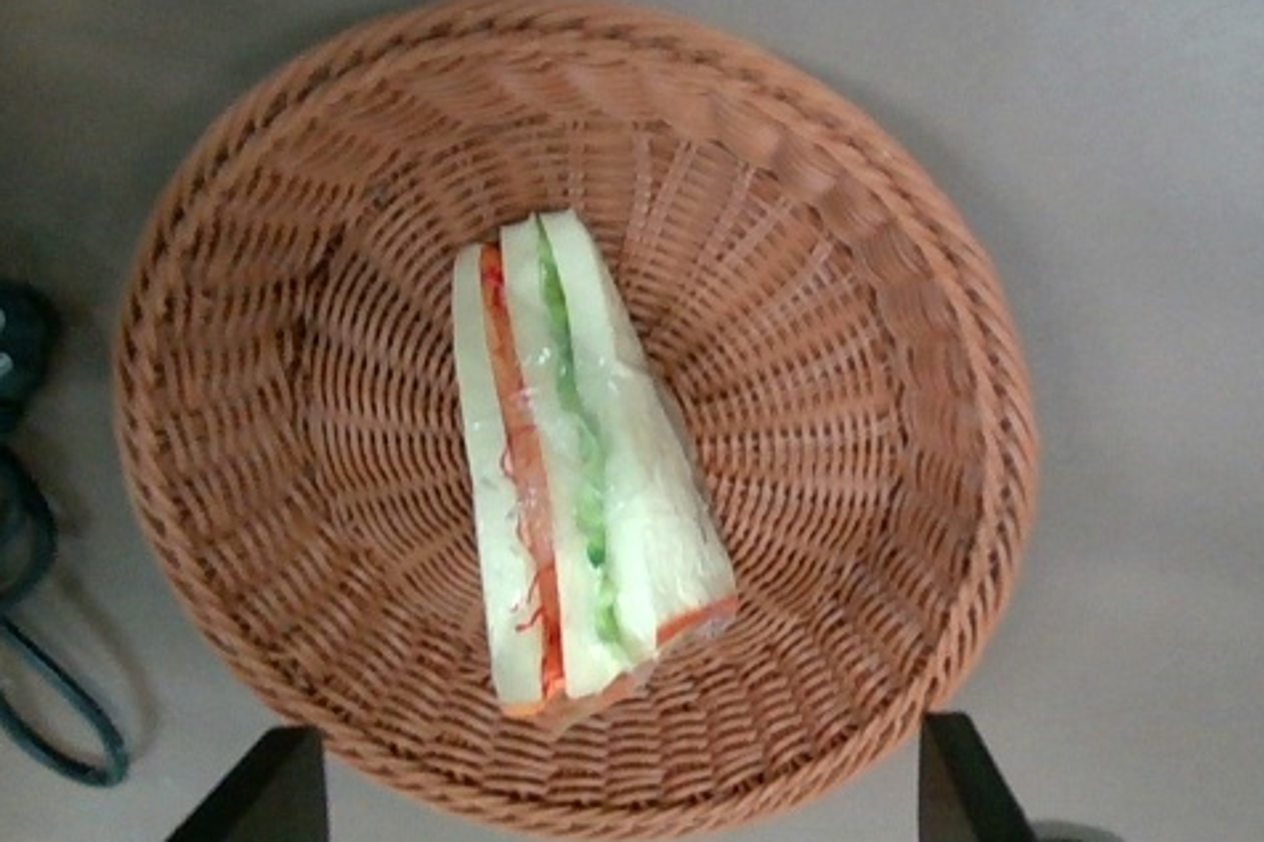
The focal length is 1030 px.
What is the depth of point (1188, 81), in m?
0.33
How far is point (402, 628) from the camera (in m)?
0.39
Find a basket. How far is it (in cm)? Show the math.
Pixel: (827, 309)
Edges: (137, 267), (1013, 569)
Span in the image = √((1013 - 137)² + (569 - 267)²) = 927 px
Real span ≈ 28.4 cm
Distance = focal length × real span / span in the image = 1030 × 28.4 / 927 = 31.6 cm
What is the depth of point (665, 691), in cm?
39.8
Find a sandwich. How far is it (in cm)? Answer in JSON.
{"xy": [577, 482], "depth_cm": 28.1}
